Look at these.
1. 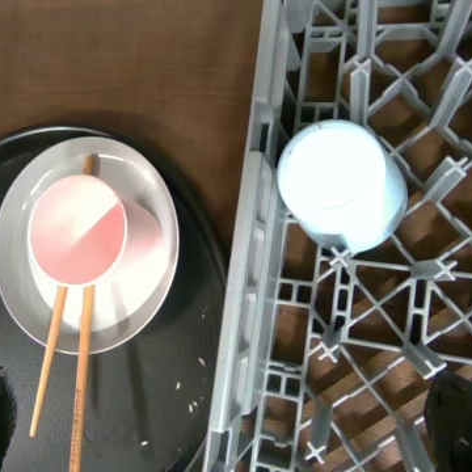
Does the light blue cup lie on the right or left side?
right
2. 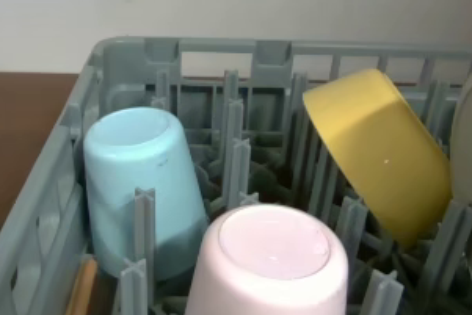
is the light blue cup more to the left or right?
left
